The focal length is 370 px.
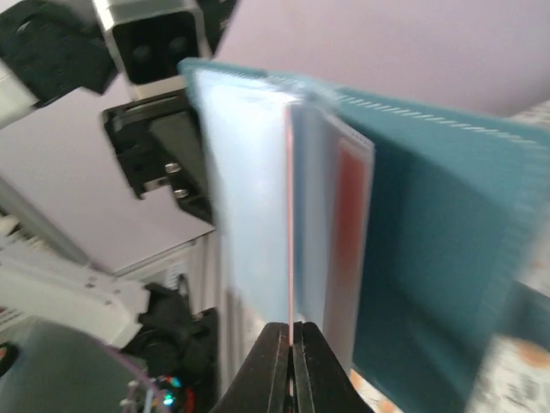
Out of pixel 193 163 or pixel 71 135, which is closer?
pixel 193 163

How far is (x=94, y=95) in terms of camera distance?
60.0cm

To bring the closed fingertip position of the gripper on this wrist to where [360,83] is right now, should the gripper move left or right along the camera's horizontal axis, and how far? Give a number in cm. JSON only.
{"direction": "right", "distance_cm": 14.0}

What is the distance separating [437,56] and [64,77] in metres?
0.571

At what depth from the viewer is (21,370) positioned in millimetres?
709

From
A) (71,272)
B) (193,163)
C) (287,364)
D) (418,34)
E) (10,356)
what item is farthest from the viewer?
(10,356)

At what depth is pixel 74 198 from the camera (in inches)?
27.65

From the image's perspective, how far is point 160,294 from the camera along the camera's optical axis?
46.3 centimetres

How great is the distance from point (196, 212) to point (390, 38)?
0.513m

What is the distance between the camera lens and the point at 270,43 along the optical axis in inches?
22.60

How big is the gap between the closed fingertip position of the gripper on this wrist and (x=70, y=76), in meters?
0.256

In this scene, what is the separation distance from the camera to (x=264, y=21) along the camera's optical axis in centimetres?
55.5

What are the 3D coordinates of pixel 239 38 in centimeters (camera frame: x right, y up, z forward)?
(-5.4, 25.6, 56.5)

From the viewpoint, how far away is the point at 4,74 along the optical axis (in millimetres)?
259

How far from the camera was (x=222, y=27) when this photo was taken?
0.275 m

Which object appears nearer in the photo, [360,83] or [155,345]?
[155,345]

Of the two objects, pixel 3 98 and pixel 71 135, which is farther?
pixel 71 135

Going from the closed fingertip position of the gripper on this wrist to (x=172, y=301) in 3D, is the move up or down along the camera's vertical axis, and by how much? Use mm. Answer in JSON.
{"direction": "down", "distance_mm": 85}

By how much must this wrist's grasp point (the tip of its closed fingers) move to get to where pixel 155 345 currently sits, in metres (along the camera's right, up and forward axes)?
(-0.143, -0.126, 0.335)

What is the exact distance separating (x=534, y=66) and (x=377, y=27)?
1.018ft

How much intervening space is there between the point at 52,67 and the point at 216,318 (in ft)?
1.403

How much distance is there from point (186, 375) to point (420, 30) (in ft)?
2.043

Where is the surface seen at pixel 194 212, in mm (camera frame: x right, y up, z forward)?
(-48, -4, 224)

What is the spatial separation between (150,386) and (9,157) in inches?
17.99

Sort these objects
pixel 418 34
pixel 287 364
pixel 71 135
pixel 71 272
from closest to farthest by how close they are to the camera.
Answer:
pixel 287 364 → pixel 71 272 → pixel 418 34 → pixel 71 135

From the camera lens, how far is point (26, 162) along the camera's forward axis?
0.651 m

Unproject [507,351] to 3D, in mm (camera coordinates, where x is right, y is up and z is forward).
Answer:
(247, -154, 378)
